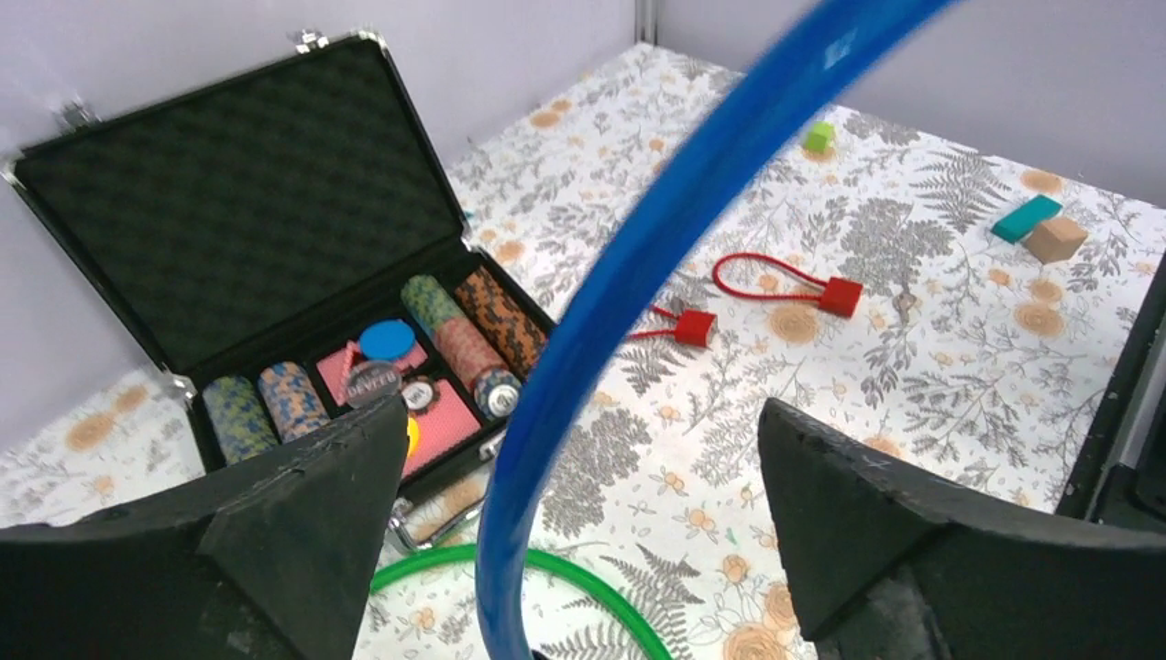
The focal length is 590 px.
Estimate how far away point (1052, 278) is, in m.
0.563
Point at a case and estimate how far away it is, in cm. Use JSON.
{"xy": [249, 206], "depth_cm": 51.0}
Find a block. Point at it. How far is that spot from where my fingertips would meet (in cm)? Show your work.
Where the fingertips would meet: at (577, 411), depth ≈ 14.9 cm
Block: at (1055, 241), depth ≈ 56.2 cm
Ahead = object depth - fingertip depth = 56.2 - 14.9 = 41.3 cm
Right of the fingertips ≈ 45.4 cm
Down from the fingertips ≈ -11.0 cm
Distance = √(ahead² + right² + down²) = √(41.3² + 45.4² + (-11.0)²) = 62.4 cm
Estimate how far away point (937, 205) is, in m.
0.640
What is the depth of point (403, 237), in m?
0.581
